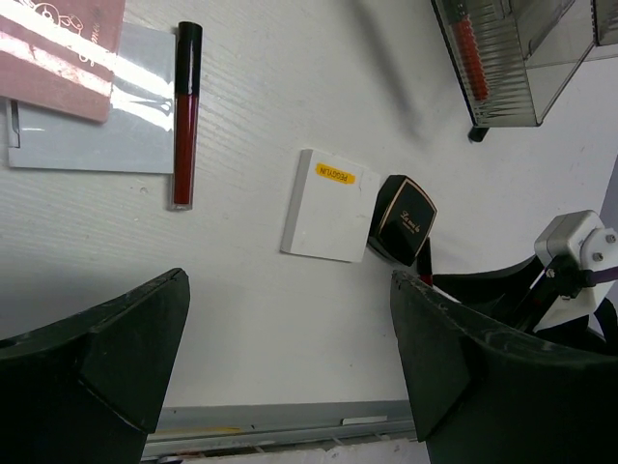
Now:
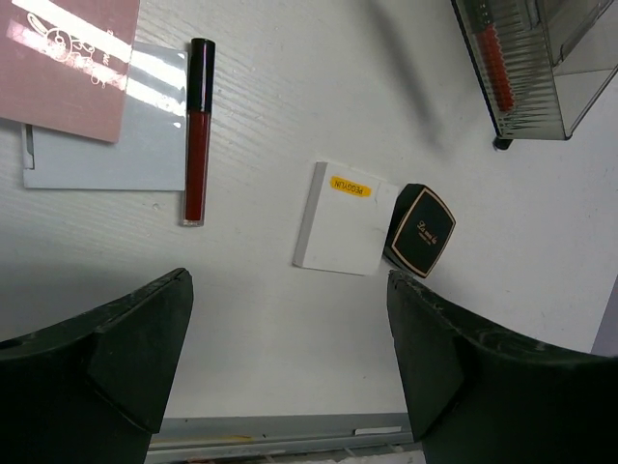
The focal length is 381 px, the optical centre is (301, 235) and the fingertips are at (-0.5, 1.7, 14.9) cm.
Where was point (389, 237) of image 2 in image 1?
[374, 225]
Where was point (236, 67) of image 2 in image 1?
[222, 54]
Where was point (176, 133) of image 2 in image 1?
[164, 116]
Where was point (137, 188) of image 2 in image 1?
[125, 171]
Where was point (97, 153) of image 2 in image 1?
[84, 133]
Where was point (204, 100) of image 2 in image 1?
[191, 82]
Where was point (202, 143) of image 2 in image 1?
[190, 126]
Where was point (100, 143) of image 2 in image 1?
[88, 123]
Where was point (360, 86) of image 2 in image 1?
[343, 76]
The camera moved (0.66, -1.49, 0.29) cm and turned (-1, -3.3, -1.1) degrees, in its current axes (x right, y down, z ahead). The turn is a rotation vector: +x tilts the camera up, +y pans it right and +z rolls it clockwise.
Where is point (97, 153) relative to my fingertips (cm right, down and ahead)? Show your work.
In image 1: (84, 133)
Lens distortion: small
With the camera's turn undone = (84, 133) rotated by (1, 3.3, 1.1) degrees = (113, 125)
Shift in y = 125 - 153 = -28 px
Pixels from centre = 125 - 235 = -110 px
Depth = (focal length * move down - pixels from centre * move ahead) / shift = (381 * (-1.49) - (-110) * 0.29) / (-28) = (-567.69 - (-31.9)) / (-28) = -535.79 / (-28) = 19.1 cm
Right of the camera ≈ -10.4 cm
Down from the camera ≈ -4.2 cm
From the fingertips = (right, down, depth) - fingertips = (-10.4, -4.2, 19.1) - (-0.5, 1.7, 14.9) = (-9.9, -5.9, 4.2) cm
Is that point where the fingertips would close? no
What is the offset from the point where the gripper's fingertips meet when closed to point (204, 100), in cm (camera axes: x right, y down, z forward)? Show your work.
In image 1: (191, 82)
Lens distortion: small
With the camera's turn undone = (191, 82) rotated by (1, 3.3, 1.1) degrees = (217, 75)
Shift in y = 75 - 100 = -25 px
Pixels from centre = 75 - 235 = -160 px
Depth = (focal length * move down - pixels from centre * move ahead) / shift = (381 * (-1.49) - (-160) * 0.29) / (-25) = (-567.69 - (-46.4)) / (-25) = -521.29 / (-25) = 20.9 cm
Right of the camera = (x - centre x) * depth / focal length = (204 - 301) * 20.9 / 381 = -5.3 cm
Down from the camera = (y - centre y) * depth / focal length = (100 - 235) * 20.9 / 381 = -7.4 cm
From the fingertips = (right, down, depth) - fingertips = (-5.3, -7.4, 20.9) - (-0.5, 1.7, 14.9) = (-4.8, -9.1, 6.0) cm
Is that point where the fingertips would close? no
